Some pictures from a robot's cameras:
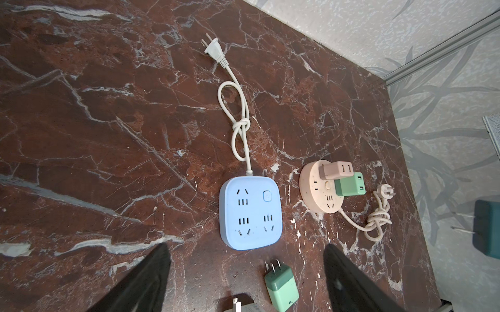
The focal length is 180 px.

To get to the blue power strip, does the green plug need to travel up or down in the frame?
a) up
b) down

a) up

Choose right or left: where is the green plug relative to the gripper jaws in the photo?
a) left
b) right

b) right

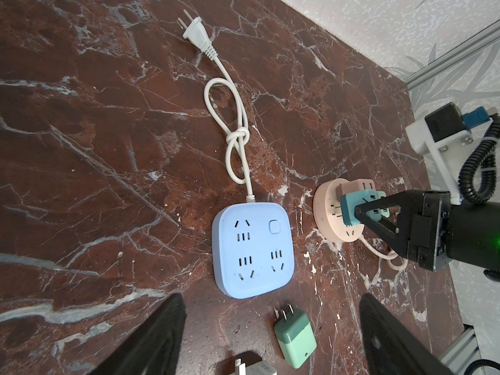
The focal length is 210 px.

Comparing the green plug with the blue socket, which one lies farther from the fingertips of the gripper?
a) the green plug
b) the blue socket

a) the green plug

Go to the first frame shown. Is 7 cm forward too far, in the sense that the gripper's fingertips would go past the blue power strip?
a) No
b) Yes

a) No

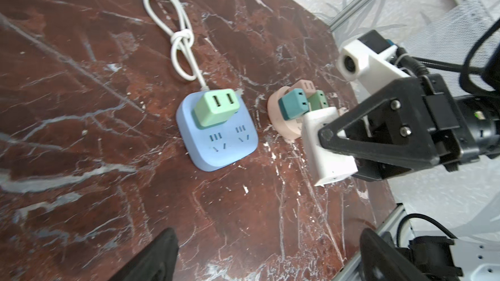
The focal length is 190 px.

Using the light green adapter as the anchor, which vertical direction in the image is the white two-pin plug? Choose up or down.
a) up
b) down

b) down

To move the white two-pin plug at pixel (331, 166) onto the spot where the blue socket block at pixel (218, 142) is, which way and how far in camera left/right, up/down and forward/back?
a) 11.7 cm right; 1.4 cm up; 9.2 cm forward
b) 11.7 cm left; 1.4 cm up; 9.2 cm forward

b) 11.7 cm left; 1.4 cm up; 9.2 cm forward

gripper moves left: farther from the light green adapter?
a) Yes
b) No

b) No

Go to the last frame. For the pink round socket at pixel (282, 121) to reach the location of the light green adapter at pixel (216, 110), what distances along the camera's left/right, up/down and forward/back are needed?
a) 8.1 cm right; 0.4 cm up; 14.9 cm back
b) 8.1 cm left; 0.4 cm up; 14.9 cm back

b) 8.1 cm left; 0.4 cm up; 14.9 cm back

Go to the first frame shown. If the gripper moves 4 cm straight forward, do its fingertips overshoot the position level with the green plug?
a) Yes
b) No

b) No

